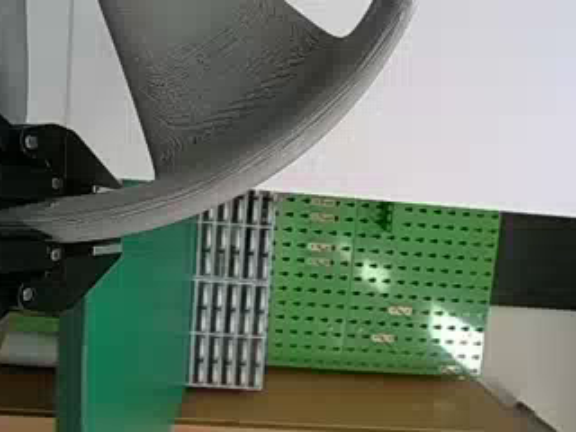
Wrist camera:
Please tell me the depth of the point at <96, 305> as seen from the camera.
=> 43.3 cm
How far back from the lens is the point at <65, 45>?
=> 38.2 cm
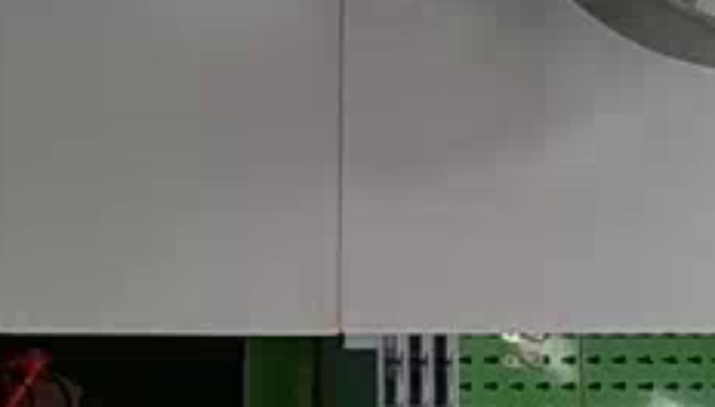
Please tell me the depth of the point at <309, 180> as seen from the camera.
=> 40.4 cm
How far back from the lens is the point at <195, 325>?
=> 39.9 cm
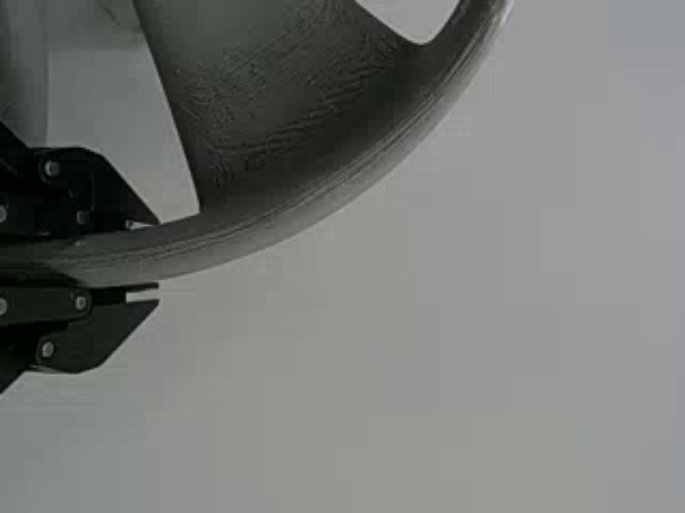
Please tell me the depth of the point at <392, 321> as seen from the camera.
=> 26.0 cm
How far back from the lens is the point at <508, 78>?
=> 27.5 cm
